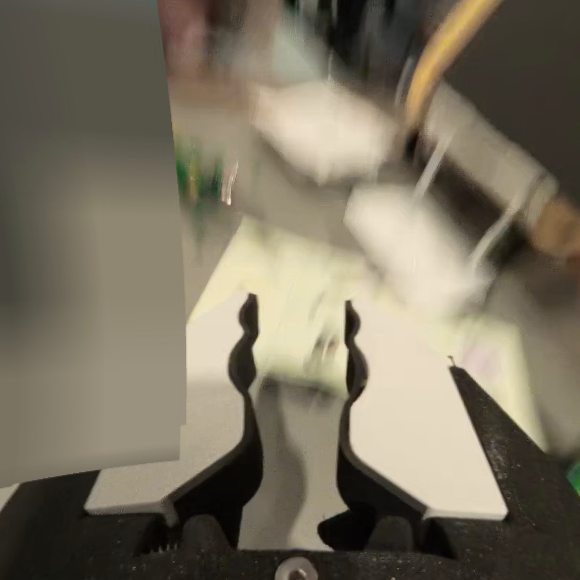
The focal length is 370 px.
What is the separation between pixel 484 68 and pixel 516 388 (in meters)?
0.386

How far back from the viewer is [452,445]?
0.069 metres

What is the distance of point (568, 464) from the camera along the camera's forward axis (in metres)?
0.369

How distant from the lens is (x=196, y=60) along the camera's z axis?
68.9 centimetres

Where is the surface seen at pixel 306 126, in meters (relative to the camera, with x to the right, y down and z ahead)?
(0.027, -0.253, 0.615)

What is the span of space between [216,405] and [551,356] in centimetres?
55.2

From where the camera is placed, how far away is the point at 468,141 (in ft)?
1.516

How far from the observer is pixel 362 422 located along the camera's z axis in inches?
2.95

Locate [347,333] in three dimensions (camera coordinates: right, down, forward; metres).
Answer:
(0.018, 0.015, 0.115)

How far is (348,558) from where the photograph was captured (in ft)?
0.158

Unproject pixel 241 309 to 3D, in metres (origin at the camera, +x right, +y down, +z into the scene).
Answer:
(-0.015, 0.007, 0.117)

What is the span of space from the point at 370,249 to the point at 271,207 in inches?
5.79

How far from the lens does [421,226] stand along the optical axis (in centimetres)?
59.0

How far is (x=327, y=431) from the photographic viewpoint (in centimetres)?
31.4

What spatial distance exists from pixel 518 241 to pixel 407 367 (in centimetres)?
84.0

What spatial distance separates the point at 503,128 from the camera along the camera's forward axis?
17.36 inches
